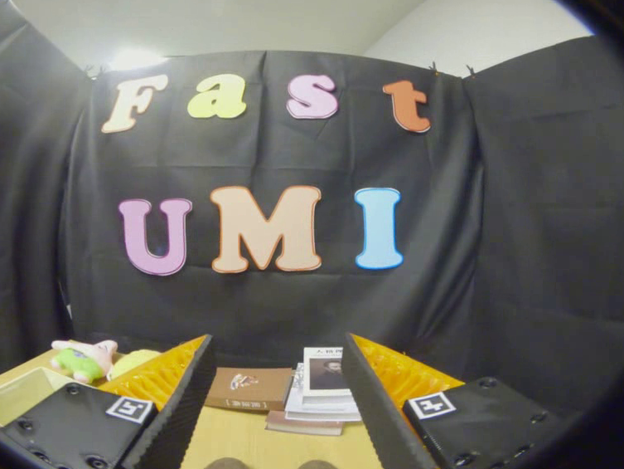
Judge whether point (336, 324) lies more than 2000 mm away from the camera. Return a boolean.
False
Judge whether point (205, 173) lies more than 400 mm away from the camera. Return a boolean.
True
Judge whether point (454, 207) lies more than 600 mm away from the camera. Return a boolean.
True
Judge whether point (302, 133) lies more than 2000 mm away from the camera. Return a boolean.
False
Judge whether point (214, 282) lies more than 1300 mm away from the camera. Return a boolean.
False
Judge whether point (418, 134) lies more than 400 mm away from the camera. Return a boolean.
True
